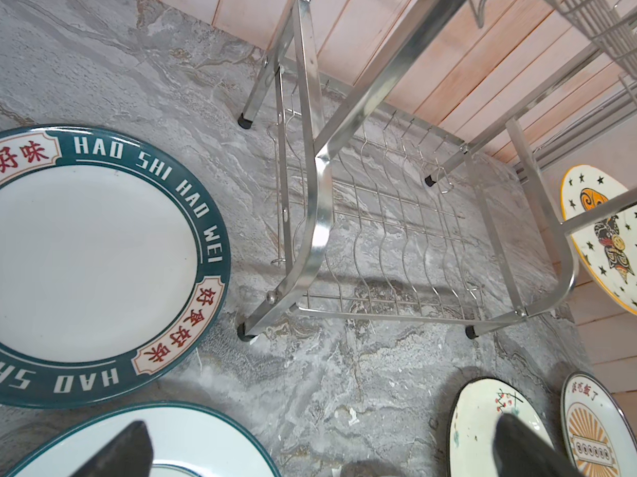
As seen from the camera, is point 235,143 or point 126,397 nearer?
point 126,397

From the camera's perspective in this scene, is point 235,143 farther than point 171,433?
Yes

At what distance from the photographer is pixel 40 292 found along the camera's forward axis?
0.777 ft

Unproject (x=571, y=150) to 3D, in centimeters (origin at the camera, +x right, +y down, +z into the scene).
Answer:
(52.1, -16.9, 70.1)

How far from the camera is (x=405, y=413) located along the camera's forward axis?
0.352 meters

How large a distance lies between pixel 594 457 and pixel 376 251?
1.350ft

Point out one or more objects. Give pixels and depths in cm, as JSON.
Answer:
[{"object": "green-lettered plate", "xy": [52, 263], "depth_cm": 24.6}]

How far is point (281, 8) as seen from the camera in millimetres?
438

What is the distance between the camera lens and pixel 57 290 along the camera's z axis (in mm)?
242

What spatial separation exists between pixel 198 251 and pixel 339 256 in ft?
0.508

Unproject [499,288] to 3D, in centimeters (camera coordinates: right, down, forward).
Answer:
(28.0, 7.2, 52.9)

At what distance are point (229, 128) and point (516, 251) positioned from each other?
51.7 cm

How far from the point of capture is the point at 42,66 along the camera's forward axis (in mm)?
306

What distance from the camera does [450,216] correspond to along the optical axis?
0.537 m

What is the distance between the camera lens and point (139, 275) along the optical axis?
272 mm

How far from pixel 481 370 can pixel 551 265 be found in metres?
0.339

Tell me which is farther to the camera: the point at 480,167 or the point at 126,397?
the point at 480,167

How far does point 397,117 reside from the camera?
0.574 meters
